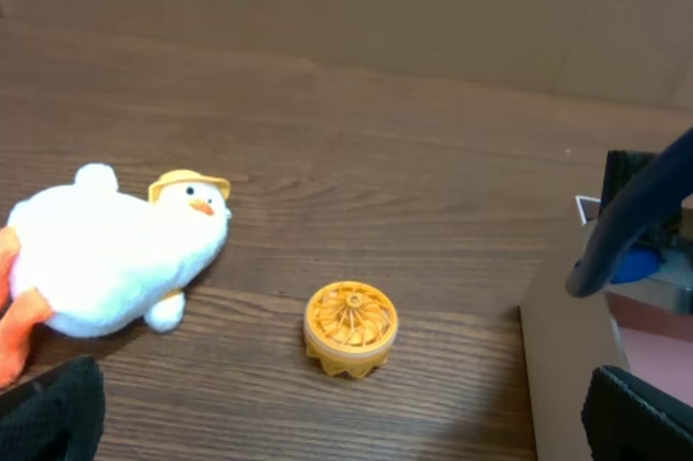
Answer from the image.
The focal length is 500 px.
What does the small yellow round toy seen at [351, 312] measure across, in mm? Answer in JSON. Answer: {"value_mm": 50}
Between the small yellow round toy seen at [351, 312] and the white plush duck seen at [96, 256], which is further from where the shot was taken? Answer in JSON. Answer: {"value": "small yellow round toy"}
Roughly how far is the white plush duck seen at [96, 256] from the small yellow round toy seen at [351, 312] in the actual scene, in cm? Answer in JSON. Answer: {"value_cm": 13.3}
